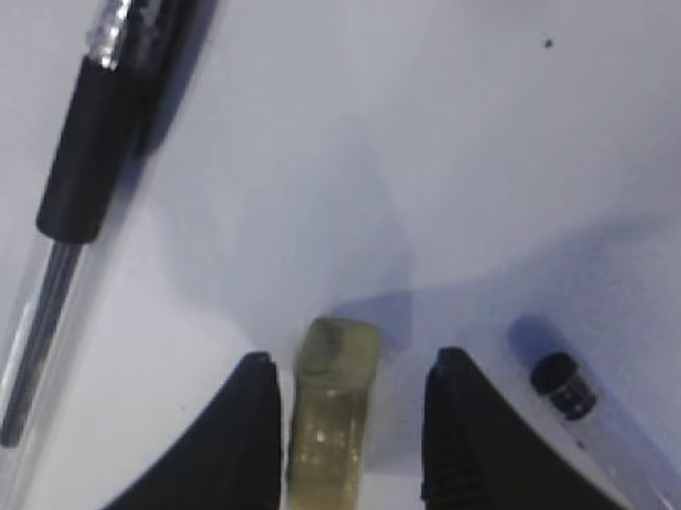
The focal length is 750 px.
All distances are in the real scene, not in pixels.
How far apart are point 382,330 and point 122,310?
1.85 inches

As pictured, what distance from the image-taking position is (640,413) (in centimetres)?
13.2

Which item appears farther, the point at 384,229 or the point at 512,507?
the point at 384,229

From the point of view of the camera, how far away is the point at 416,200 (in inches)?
4.85

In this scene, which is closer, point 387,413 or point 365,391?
point 365,391

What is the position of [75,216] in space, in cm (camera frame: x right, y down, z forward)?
(-4.3, -0.6, 12.2)

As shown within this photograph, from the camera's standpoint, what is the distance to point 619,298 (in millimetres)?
125

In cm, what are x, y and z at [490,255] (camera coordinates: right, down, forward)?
(2.5, 0.0, 12.5)

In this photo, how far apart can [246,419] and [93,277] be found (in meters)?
0.054

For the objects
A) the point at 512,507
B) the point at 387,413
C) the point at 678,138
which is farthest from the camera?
the point at 387,413

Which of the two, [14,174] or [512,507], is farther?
[14,174]

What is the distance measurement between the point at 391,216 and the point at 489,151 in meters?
0.019

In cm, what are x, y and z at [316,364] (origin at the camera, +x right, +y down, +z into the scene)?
(-0.4, 1.7, 11.8)

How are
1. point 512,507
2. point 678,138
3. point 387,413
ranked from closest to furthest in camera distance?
point 512,507, point 678,138, point 387,413

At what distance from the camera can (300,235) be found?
12.8cm

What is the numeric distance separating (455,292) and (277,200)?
3.4 centimetres

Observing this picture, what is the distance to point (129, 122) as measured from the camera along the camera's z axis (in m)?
0.118

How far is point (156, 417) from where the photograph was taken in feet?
0.475

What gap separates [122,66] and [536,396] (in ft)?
0.290

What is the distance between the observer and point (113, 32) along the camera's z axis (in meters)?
0.112

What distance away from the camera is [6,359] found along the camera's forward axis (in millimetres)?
143

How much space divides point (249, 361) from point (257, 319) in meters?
0.022

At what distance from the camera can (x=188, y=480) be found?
8.2cm
